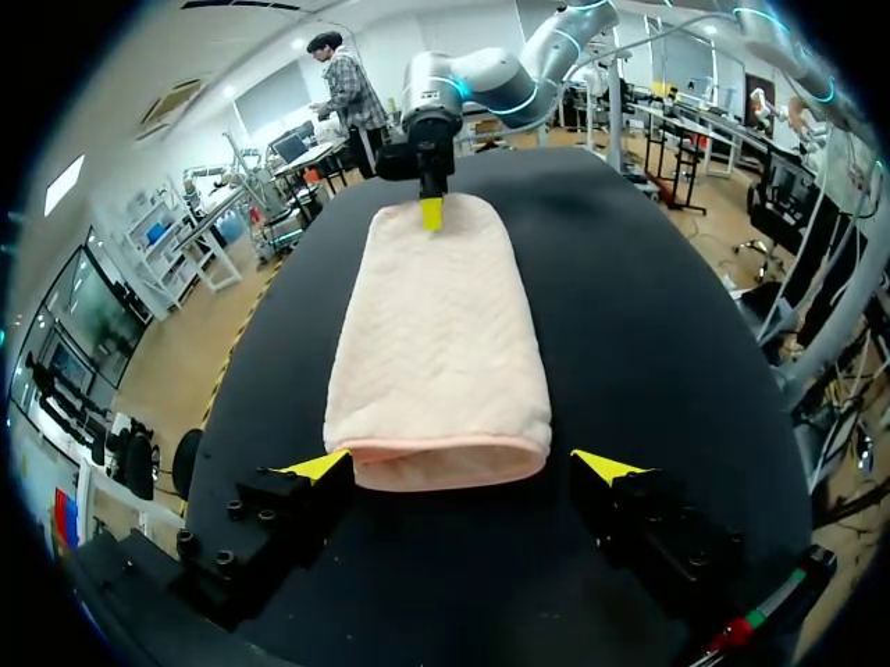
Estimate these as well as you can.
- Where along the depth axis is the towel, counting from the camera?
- 229 millimeters
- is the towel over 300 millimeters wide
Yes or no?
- No
